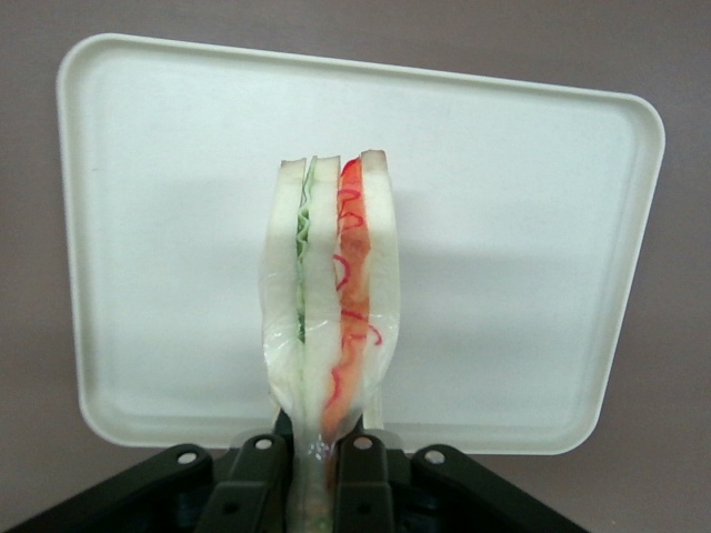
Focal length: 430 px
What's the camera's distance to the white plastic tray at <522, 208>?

29.4 centimetres

